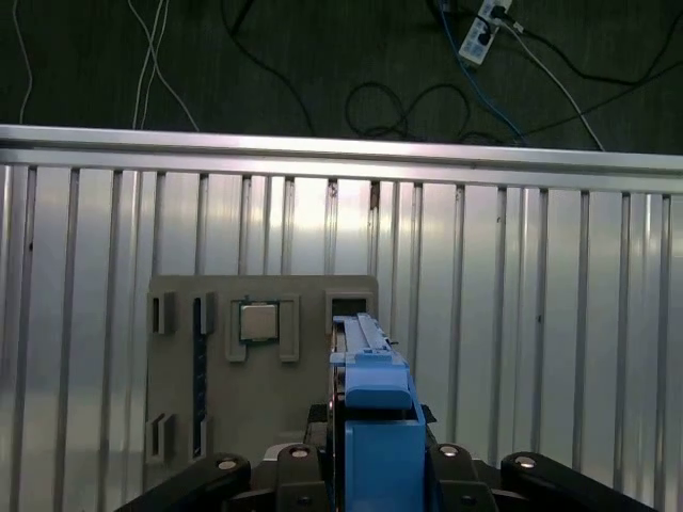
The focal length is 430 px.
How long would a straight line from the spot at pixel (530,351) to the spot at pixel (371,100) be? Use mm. 1020 mm
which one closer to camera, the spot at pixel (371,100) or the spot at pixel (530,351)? the spot at pixel (530,351)
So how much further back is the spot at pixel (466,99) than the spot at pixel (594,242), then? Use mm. 852 mm
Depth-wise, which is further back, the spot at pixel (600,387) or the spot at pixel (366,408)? the spot at pixel (600,387)
